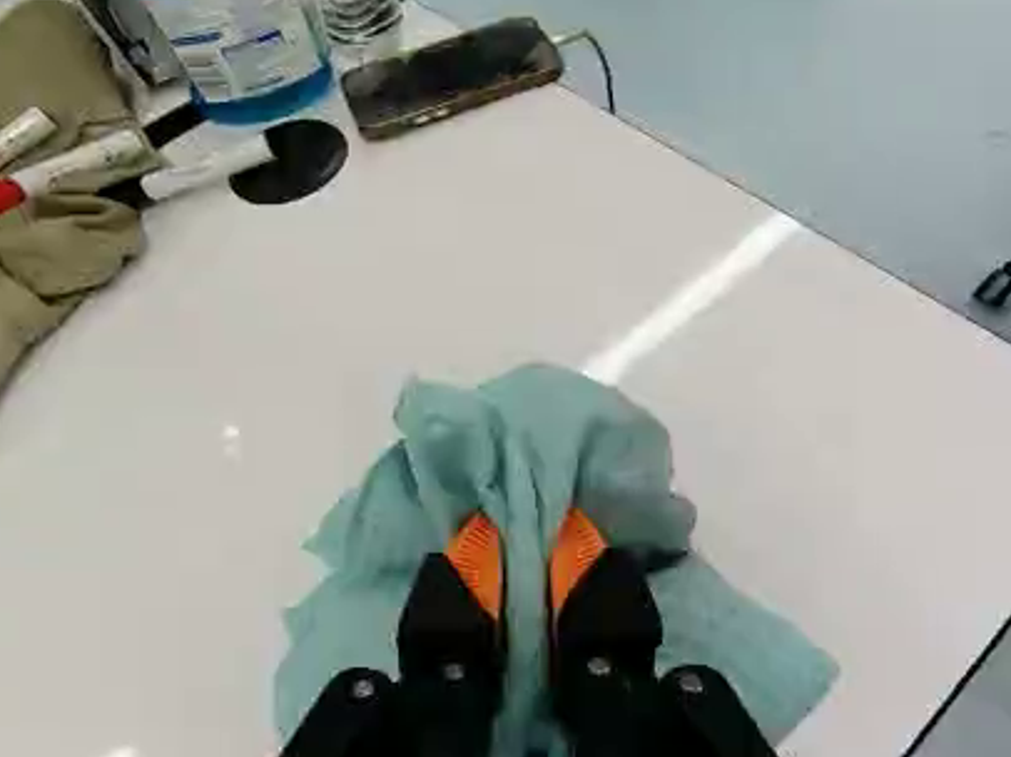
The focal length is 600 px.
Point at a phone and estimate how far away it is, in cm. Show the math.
Location: (424, 85)
Endpoints: (352, 109), (550, 43)
Apparent size = sqrt((550 - 352)**2 + (109 - 43)**2) = 209 px
Real size ~ 15.9 cm
Depth = focal length * real size / apparent size = 600 * 15.9 / 209 = 45.6 cm
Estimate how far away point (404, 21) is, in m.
0.494
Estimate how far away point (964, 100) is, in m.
1.504
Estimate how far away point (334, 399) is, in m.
0.339
